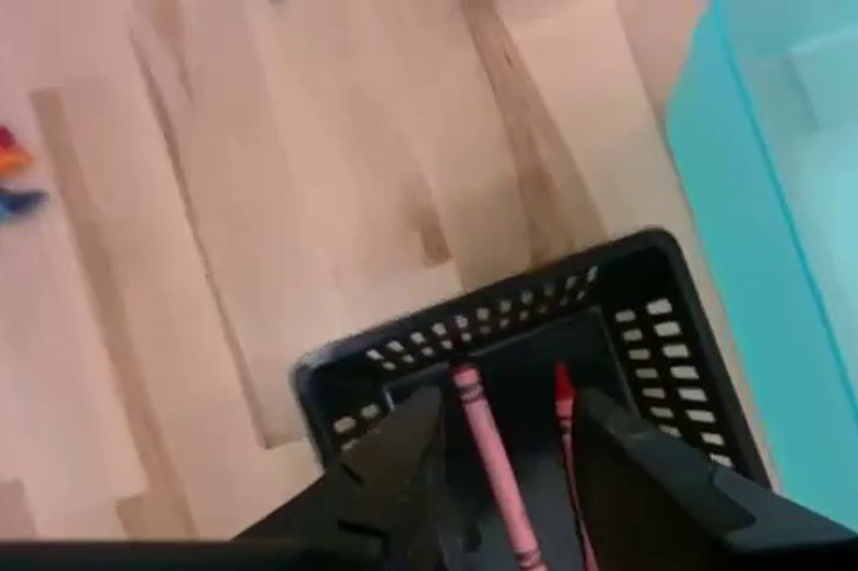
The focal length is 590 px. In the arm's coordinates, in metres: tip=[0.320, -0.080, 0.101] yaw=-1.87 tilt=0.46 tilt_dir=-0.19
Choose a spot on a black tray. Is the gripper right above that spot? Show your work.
Black tray: pixel (598, 313)
Spot straight below the gripper: (509, 400)
Error right in the picture ~ 0.032 m
Error up in the picture ~ 0.032 m
Picture right, in the arm's axes = (cos(yaw), sin(yaw)) = (cos(-1.87), sin(-1.87)) = (-0.295, -0.956)
Picture up, in the arm's axes = (-sin(yaw), cos(yaw)) = (0.956, -0.295)
Move = error right * picture right + error up * picture up = 0.032 * (-0.295, -0.956) + 0.032 * (0.956, -0.295) = (0.021, -0.040) m
Target = tip + move = (0.320, -0.080) + (0.021, -0.040) = (0.341, -0.120) m
Distance to move = sqrt(0.021**2 + (-0.040)**2) = 0.045 m
Lined up (within 0.02 m)? 0.045 >= 0.02, so no
